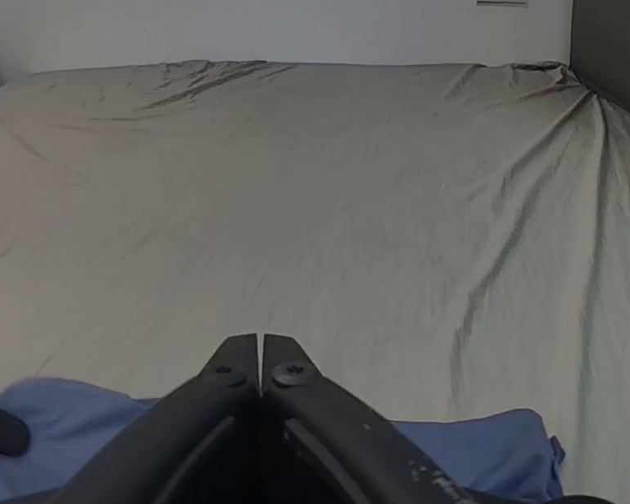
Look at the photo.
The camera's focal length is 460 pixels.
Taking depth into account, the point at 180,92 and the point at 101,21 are 56.0 centimeters apart.
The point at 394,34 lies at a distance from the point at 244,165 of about 85.0 centimeters.
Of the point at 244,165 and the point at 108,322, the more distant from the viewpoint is the point at 244,165.
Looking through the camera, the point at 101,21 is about 136.0 centimeters away.
